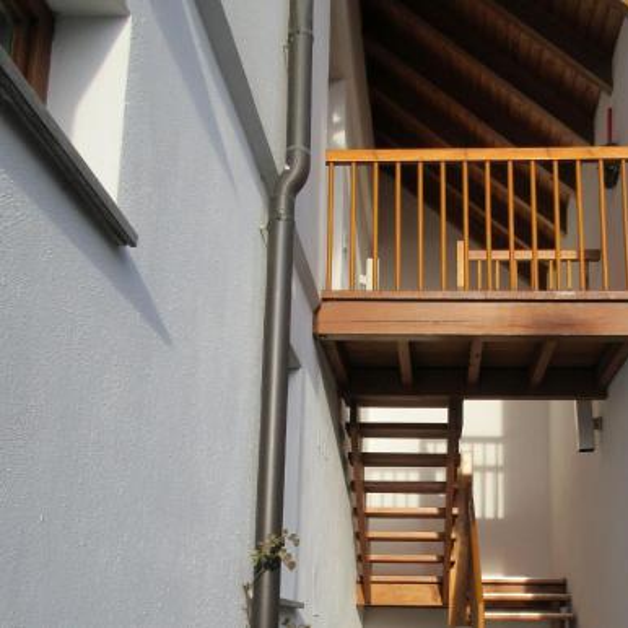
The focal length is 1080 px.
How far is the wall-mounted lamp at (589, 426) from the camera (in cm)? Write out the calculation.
Endpoints: (588, 399), (590, 452)
Actual size ≈ 32.4 cm
Size in pixels = √((590 − 588)² + (452 − 399)²) = 53 px
Distance from the camera = focal length × actual size ÷ size in pixels = 1080 × 32.4 ÷ 53 = 660.2 cm
